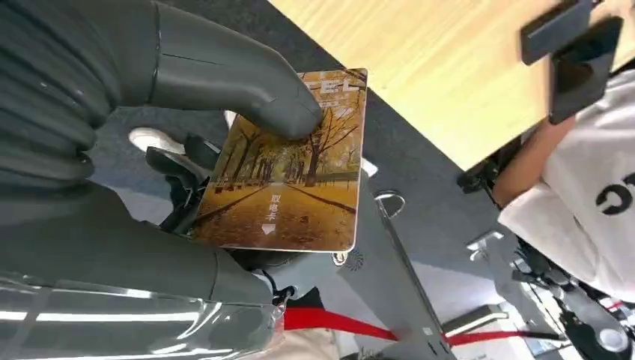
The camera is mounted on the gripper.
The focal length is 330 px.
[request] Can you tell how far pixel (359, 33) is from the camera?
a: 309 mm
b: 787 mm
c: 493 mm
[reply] a: 309 mm
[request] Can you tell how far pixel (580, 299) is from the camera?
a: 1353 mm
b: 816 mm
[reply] a: 1353 mm
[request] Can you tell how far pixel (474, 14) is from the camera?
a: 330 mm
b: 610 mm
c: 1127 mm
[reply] a: 330 mm
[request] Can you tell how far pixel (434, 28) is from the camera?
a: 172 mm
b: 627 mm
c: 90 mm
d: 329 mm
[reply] d: 329 mm
